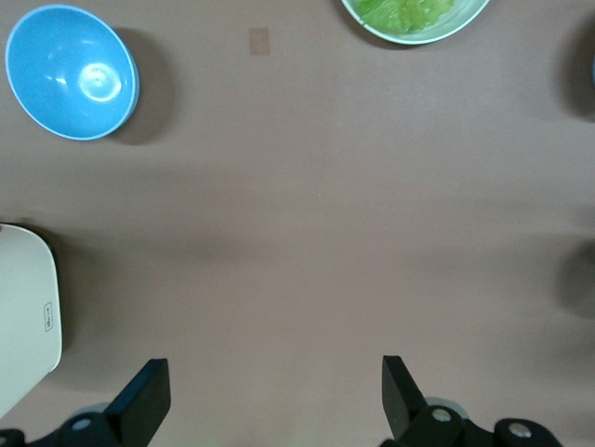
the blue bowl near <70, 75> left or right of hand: left
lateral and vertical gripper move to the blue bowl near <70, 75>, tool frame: 26.2 centimeters left, 21.8 centimeters up
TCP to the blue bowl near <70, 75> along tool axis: 27.7 centimeters
